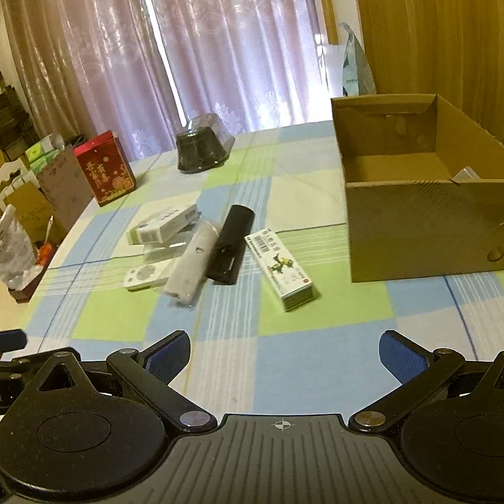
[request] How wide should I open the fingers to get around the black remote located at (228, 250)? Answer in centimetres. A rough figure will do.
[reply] roughly 4 centimeters
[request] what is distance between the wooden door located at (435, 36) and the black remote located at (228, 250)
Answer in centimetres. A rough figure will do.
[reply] roughly 76 centimeters
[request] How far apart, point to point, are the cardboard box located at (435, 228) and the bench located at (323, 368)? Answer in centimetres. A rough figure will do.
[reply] roughly 18 centimeters
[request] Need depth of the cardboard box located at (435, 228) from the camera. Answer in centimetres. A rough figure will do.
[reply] roughly 27 centimeters
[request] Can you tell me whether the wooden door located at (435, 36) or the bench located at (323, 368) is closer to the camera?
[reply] the bench
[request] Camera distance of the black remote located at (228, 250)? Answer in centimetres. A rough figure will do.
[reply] roughly 40 centimeters
